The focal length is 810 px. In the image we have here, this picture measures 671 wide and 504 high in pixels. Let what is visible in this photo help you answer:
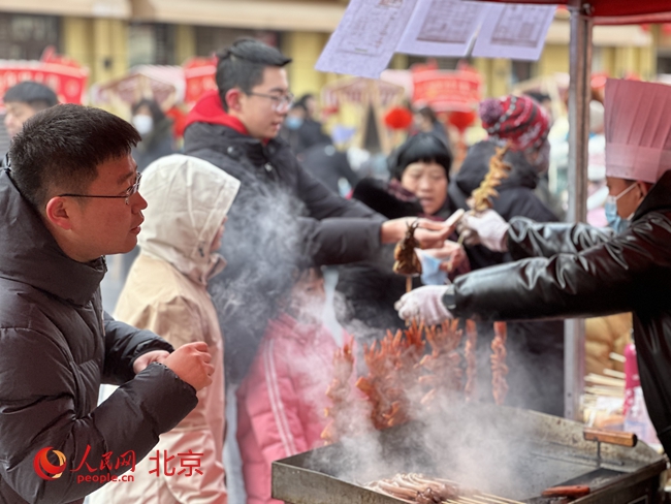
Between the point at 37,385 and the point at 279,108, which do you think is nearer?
the point at 37,385

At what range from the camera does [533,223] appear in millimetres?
3359

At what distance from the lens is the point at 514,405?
3688mm

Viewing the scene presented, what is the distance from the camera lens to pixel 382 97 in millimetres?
12789

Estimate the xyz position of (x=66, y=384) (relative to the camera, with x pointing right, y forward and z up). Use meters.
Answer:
(-0.55, 1.67, -0.27)

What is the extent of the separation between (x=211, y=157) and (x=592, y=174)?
11.3 ft

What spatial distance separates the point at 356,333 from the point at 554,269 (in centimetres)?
116

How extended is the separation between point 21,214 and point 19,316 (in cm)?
21

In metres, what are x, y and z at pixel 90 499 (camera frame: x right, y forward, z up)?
(-0.77, 2.56, -0.78)

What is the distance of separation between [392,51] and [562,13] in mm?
18891

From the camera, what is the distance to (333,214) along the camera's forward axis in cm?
365

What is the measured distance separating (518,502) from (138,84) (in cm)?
803

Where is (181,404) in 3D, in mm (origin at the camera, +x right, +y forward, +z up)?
(-331, 1742, -326)

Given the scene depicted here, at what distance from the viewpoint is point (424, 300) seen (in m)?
2.80

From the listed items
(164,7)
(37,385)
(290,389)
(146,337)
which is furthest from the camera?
(164,7)

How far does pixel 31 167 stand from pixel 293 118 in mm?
10712

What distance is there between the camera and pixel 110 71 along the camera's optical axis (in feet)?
55.9

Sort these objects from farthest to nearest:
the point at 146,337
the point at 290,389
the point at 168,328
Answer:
the point at 290,389 > the point at 168,328 > the point at 146,337

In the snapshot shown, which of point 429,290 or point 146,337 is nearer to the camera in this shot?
point 146,337

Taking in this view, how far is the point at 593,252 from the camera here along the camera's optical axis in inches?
97.7

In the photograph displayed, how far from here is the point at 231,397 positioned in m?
3.24

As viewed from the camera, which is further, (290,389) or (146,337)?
(290,389)

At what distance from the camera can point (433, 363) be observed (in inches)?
111
